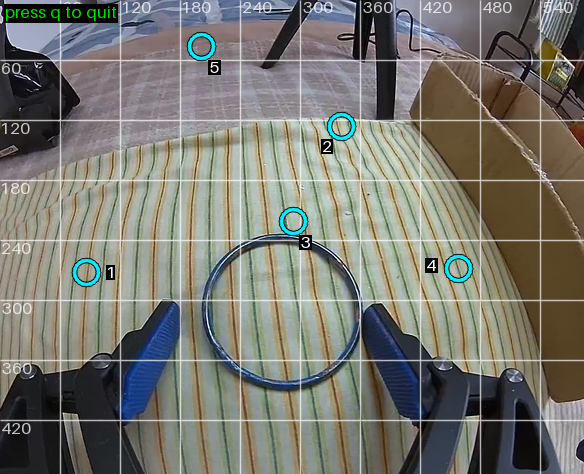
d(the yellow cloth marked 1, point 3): 109 millimeters
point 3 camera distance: 139 millimeters
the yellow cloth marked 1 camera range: 110 millimeters
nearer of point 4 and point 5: point 4
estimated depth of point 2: 180 millimeters
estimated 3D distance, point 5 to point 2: 199 millimeters
